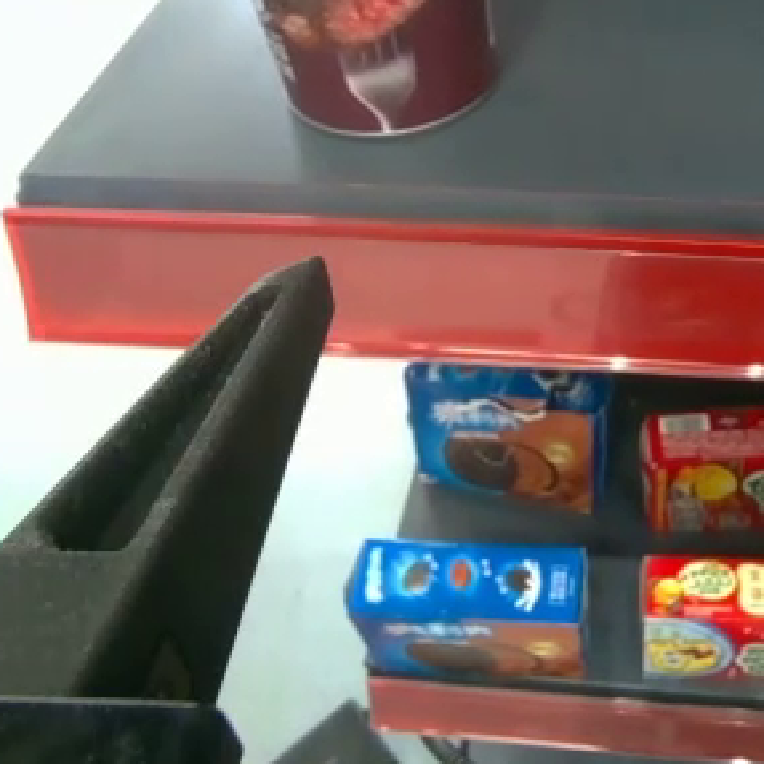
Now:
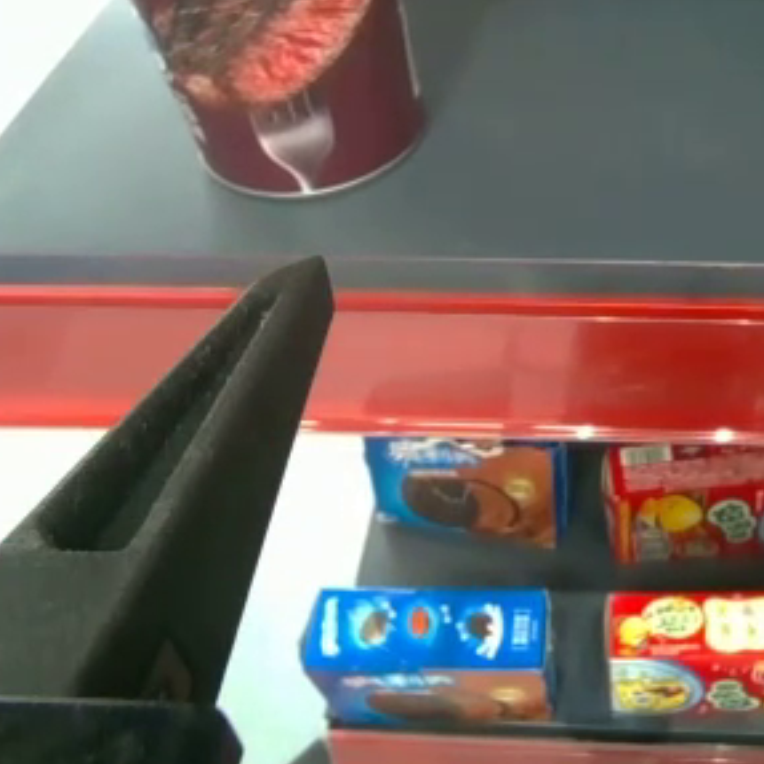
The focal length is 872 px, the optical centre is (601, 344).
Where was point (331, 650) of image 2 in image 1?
[374, 597]
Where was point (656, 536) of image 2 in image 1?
[690, 505]
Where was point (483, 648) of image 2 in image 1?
[521, 601]
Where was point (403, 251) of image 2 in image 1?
[479, 186]
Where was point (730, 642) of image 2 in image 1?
[762, 606]
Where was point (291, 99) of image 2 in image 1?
[379, 40]
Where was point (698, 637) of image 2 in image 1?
[731, 599]
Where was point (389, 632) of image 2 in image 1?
[431, 582]
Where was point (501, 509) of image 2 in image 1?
[540, 473]
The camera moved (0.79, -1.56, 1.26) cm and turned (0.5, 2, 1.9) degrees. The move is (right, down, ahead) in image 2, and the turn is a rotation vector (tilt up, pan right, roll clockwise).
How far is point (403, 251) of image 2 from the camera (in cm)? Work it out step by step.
In image 1: (479, 186)
Lens distortion: small
Without the rotation = (479, 186) rotated by (-0.5, -2, -1.9) degrees = (443, 198)
Parallax in y = 198 − 251 = -53 px
Pixels from centre = 198 − 344 = -146 px
Depth = (focal length × move down − pixels from centre × move ahead) / parallax = (872 × (-1.56) − (-146) × 1.26) / (-53) = (-1360.32 − (-183.96)) / (-53) = -1176.36 / (-53) = 22.2 cm
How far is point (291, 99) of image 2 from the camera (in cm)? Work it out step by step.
In image 1: (379, 40)
Lens distortion: small
Without the rotation = (379, 40) rotated by (-0.5, -2, -1.9) degrees = (337, 54)
Parallax in x = 337 − 291 = 46 px
Pixels from centre = 337 − 601 = -264 px
Depth = (focal length × move right − pixels from centre × move ahead) / parallax = (872 × 0.79 − (-264) × 1.26) / 46 = (688.88 − (-332.64)) / 46 = 1021.52 / 46 = 22.2 cm
